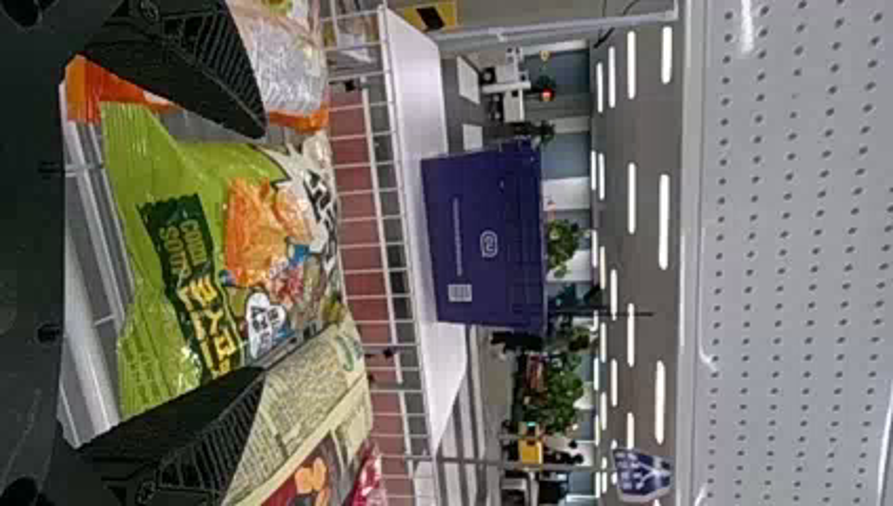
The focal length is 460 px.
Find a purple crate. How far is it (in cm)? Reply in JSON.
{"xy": [481, 184], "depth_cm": 126.3}
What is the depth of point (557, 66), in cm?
995.0
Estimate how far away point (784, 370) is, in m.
0.407
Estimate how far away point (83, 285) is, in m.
0.219
